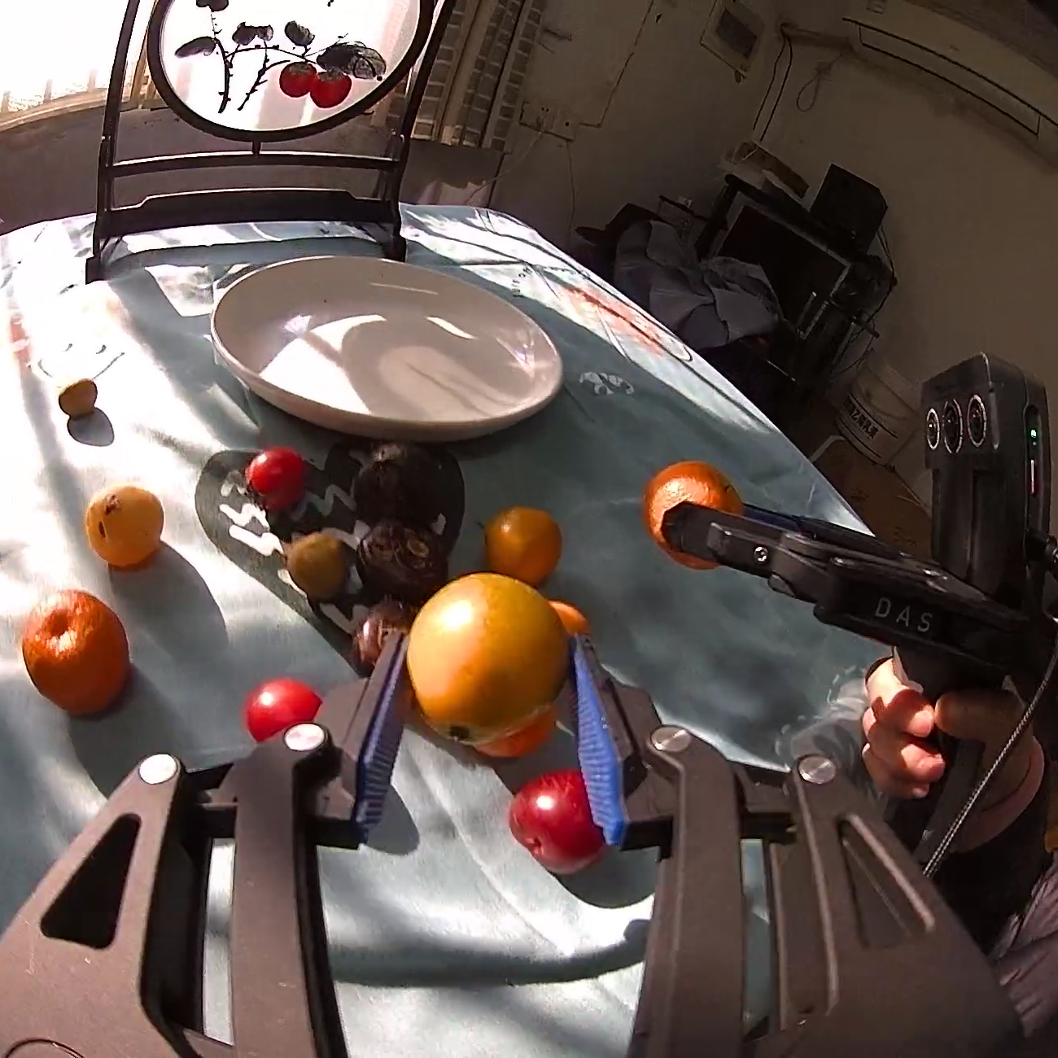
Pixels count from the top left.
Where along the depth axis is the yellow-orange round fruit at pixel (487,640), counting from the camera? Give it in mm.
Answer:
101 millimetres
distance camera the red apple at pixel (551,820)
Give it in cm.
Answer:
14.1 centimetres
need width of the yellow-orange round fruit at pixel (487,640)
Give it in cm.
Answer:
3.6 centimetres
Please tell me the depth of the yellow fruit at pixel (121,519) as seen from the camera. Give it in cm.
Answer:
17.2 centimetres
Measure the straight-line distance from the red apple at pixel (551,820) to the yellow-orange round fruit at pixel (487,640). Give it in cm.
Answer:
8.7 centimetres
